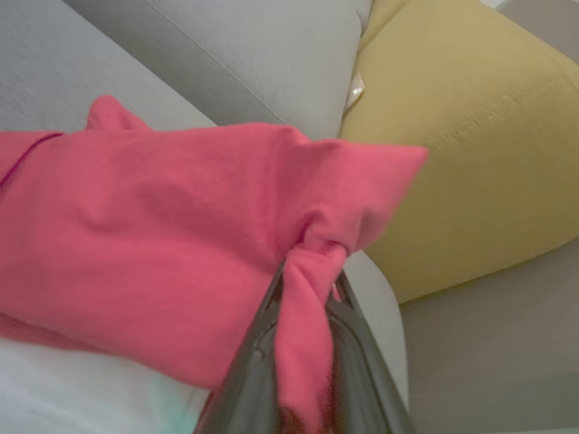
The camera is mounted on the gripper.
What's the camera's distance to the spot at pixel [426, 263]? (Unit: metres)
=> 0.511 m
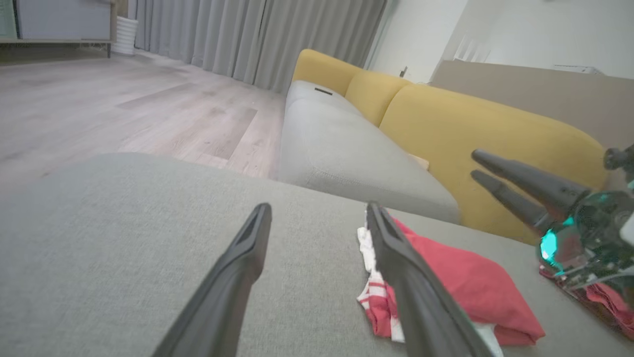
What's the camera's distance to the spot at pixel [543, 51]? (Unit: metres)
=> 1.265 m
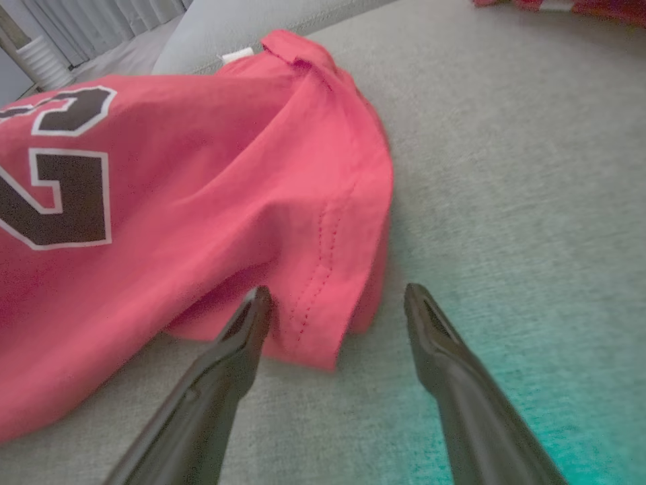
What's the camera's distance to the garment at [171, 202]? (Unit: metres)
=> 0.159 m
